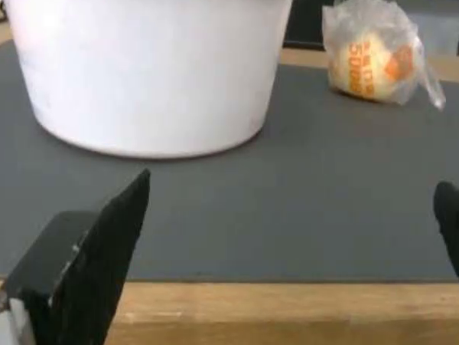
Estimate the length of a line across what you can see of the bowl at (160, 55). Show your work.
True span ≈ 18.5 cm
Endpoints: (14, 42), (277, 67)
Apparent span = √((277 - 14)² + (67 - 42)²) = 264 px
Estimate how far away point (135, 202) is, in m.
0.121
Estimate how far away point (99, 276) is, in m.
0.097
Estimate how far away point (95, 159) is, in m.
0.258
